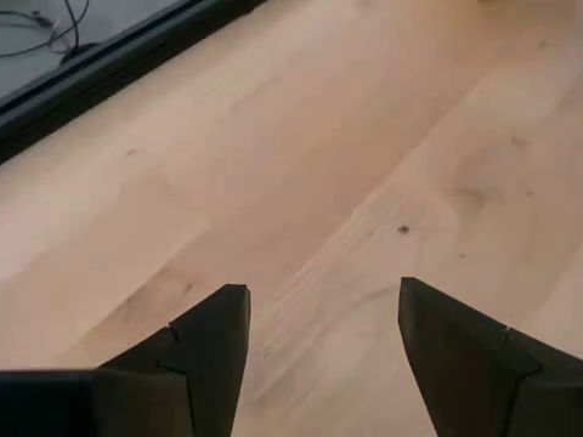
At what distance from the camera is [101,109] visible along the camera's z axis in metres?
0.23

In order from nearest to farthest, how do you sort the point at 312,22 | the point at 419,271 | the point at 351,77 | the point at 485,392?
the point at 485,392 → the point at 419,271 → the point at 351,77 → the point at 312,22

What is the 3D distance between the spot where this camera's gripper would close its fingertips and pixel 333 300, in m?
0.07

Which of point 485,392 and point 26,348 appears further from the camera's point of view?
point 26,348

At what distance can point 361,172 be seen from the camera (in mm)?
211

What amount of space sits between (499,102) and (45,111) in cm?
26.4

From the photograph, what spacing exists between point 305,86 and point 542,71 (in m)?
0.15

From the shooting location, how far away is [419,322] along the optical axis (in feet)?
0.30

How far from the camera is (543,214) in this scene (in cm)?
20.0

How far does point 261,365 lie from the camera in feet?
0.53

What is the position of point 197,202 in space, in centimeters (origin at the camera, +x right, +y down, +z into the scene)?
(-4.8, -0.8, 20.0)

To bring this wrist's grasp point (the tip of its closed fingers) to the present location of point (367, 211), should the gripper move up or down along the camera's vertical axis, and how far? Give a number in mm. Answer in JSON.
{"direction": "up", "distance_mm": 23}

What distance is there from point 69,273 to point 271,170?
10.9 cm

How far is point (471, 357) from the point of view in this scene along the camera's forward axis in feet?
0.23

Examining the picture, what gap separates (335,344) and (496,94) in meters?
0.19

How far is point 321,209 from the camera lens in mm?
199

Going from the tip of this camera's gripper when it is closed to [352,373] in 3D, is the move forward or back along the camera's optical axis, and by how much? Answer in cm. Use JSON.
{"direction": "forward", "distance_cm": 5.0}

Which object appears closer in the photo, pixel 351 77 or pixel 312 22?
pixel 351 77

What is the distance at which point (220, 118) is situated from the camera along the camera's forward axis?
22.9cm

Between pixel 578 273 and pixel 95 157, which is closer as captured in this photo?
pixel 578 273

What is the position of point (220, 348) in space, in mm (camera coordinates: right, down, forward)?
(-13, 25, 73)

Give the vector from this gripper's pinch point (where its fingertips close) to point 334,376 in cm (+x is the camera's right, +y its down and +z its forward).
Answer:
(0.9, 4.4, 4.9)

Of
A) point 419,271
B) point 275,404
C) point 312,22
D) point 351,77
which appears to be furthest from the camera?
point 312,22

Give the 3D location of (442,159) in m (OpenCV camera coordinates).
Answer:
(0.083, -0.032, 0.217)

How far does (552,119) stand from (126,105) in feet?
0.83

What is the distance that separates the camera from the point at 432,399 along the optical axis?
85 mm

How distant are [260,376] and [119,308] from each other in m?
0.07
